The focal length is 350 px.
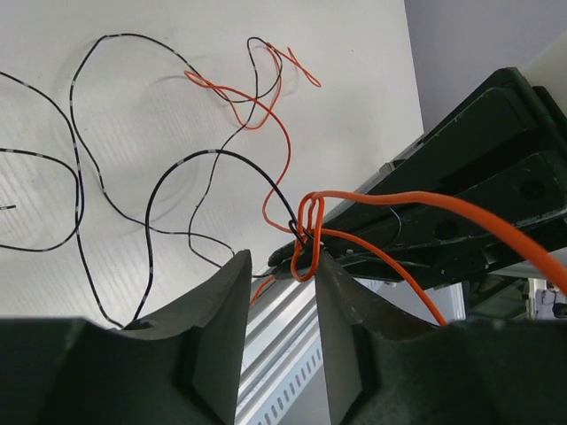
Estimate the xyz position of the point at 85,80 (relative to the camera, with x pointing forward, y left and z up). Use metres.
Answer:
(0.234, 0.136, 0.094)

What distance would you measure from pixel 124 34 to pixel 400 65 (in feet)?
1.628

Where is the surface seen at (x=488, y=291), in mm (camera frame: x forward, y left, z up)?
(2765, -1629, -591)

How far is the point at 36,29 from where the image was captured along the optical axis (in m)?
0.213

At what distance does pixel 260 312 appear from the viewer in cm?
36.1

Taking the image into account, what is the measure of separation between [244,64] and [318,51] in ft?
0.436

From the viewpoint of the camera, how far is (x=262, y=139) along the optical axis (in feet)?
1.182

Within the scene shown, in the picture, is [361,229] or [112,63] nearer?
[361,229]

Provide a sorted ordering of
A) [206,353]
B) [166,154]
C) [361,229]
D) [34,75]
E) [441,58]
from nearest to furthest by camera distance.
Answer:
[206,353]
[361,229]
[34,75]
[166,154]
[441,58]

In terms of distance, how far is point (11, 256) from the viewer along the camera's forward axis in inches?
8.07

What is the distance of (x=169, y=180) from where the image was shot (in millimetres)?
283

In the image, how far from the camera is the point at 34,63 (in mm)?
212

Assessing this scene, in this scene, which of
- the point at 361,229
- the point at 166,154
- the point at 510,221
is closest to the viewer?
the point at 510,221

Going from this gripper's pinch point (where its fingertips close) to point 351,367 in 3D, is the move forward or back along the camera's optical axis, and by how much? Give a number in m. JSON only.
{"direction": "back", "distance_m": 0.085}

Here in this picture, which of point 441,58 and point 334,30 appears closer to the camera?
point 334,30

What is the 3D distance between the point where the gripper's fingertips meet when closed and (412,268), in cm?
7.9

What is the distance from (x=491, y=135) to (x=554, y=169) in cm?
2.5

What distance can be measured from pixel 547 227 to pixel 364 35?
1.503 feet

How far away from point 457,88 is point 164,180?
0.642 m

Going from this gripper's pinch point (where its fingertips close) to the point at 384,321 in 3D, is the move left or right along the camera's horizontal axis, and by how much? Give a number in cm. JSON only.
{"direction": "right", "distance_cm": 2.3}

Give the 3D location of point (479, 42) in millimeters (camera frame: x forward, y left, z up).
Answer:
(633, -358, 323)

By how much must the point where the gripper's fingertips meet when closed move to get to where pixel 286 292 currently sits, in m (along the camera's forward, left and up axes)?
(0.240, -0.003, -0.066)

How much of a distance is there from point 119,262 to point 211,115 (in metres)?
0.148

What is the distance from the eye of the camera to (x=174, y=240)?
0.942 ft

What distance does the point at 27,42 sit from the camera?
0.210 m

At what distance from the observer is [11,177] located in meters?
0.204

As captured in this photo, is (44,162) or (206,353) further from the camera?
(44,162)
